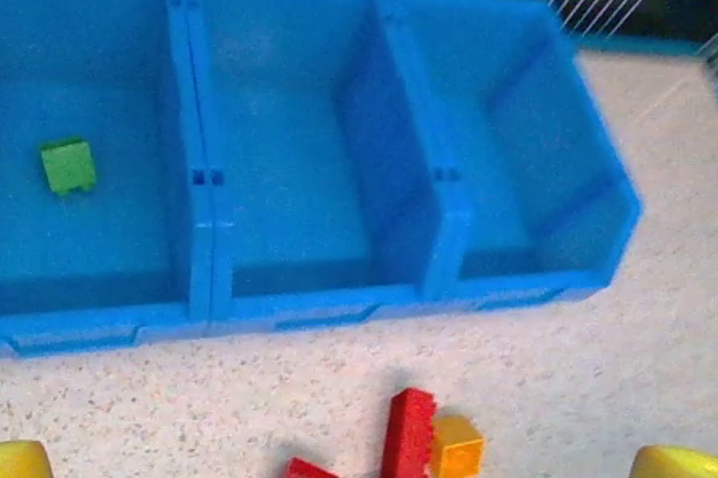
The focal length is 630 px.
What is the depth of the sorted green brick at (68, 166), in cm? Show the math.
Actual size ≈ 3.8 cm
Edges: (61, 138), (76, 193)
Size in the image = √((76 - 61)² + (193 - 138)²) = 57 px
Depth = focal length × actual size / size in the image = 630 × 3.8 / 57 = 42.0 cm
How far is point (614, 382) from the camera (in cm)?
50.3
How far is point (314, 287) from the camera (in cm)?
46.1
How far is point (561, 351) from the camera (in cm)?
50.2
